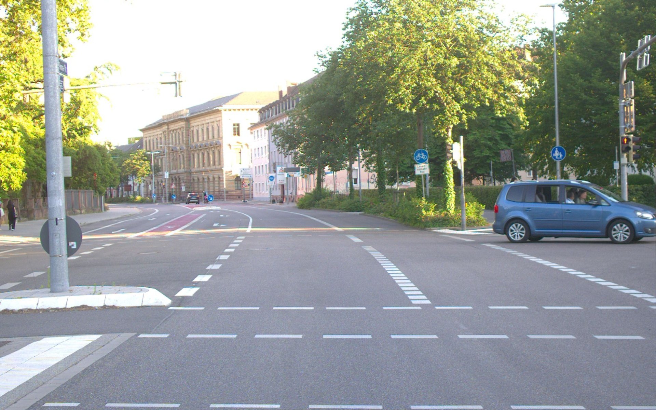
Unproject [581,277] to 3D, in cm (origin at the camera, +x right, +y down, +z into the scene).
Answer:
(438, 131, 2009)

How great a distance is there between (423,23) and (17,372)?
115ft

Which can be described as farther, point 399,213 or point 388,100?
point 399,213

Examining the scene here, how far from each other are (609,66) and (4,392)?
42331 millimetres

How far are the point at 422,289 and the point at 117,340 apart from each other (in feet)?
23.3

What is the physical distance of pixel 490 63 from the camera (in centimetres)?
4303

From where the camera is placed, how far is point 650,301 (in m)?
16.2

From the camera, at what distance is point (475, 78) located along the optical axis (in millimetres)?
43974

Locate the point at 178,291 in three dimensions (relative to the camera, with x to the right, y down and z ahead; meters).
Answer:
(-2.26, 1.38, 17.96)

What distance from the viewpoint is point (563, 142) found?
2226 inches

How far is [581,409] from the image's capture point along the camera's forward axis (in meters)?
8.25

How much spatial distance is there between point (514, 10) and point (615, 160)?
943 cm

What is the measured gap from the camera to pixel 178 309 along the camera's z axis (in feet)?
49.4

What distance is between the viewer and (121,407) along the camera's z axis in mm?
8281

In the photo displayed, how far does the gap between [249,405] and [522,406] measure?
1.94 meters

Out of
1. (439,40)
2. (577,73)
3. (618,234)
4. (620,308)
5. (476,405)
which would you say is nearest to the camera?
(476,405)

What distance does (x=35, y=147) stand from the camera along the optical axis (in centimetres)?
6945

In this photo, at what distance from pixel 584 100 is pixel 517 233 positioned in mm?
20498

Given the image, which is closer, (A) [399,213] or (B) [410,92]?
(B) [410,92]

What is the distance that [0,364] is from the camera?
33.8 ft

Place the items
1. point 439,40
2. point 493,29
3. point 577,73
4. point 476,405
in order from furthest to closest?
point 577,73
point 493,29
point 439,40
point 476,405

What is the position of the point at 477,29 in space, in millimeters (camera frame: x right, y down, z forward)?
(5313, -5959, 41091)

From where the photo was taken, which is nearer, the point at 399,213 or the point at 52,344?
the point at 52,344
